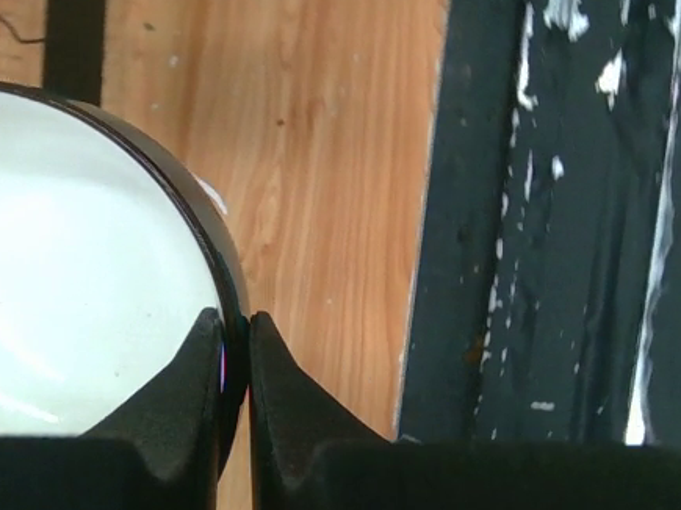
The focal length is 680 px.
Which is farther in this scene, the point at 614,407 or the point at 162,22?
the point at 162,22

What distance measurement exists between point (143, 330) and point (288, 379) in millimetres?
72

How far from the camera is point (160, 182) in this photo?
0.128m

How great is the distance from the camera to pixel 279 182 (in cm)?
34.0

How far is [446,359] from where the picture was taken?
1.078ft

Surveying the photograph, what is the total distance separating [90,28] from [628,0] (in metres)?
0.266

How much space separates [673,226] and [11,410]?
0.266 meters

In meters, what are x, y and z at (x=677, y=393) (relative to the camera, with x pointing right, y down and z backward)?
(0.137, 0.057, -0.303)

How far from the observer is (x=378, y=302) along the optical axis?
0.332 metres

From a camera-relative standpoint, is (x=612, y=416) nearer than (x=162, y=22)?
Yes

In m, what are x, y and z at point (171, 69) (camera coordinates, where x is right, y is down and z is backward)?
(-0.091, -0.099, -0.350)

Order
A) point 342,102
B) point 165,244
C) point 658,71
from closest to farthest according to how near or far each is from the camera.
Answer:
point 165,244, point 658,71, point 342,102

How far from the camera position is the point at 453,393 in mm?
328

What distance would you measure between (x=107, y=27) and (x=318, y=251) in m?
0.172

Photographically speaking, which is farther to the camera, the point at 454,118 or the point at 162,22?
the point at 162,22

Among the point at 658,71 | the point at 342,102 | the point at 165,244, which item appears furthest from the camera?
the point at 342,102

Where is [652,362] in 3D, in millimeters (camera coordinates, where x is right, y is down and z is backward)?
(128, 45, -305)

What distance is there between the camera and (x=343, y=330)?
33.5cm

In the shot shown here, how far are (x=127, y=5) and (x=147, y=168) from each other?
26.9cm

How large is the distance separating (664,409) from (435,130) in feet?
0.503

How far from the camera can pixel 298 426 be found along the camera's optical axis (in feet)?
0.271

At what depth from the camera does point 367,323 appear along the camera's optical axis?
0.333 m

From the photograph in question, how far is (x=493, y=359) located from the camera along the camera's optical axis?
322 mm
